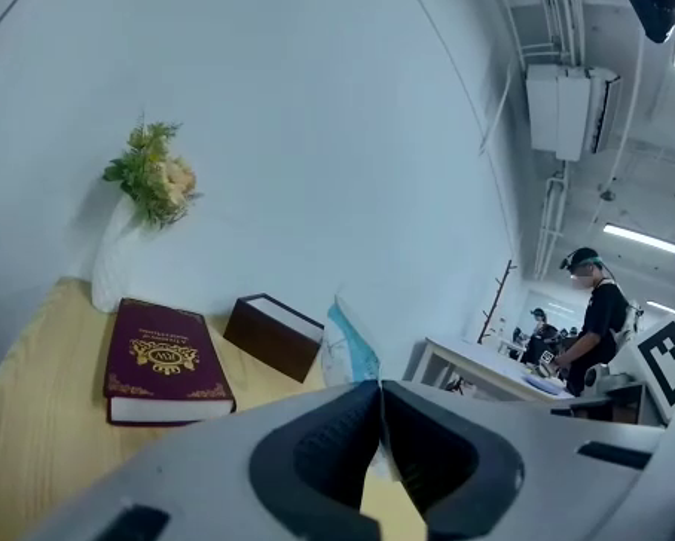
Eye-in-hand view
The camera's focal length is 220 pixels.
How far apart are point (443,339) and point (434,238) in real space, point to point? 31.0 in.
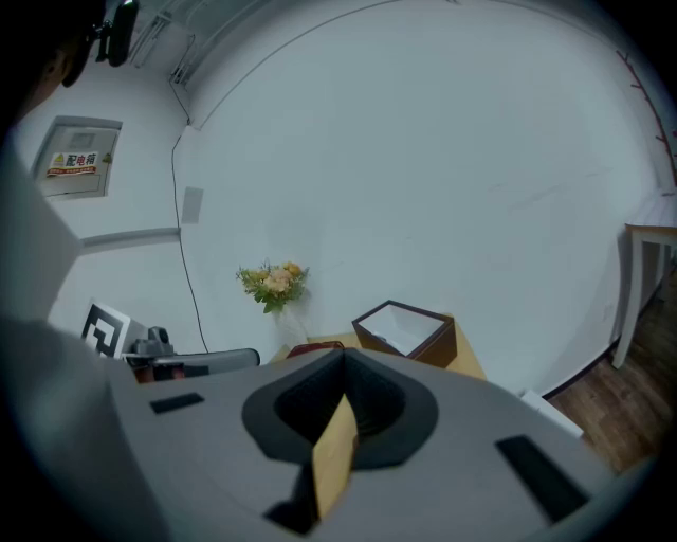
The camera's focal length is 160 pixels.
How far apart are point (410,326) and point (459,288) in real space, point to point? 7.0 in.
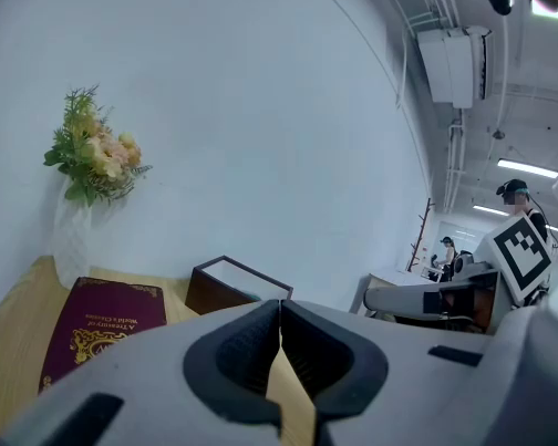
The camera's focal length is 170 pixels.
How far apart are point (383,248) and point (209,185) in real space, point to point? 55.7 in.
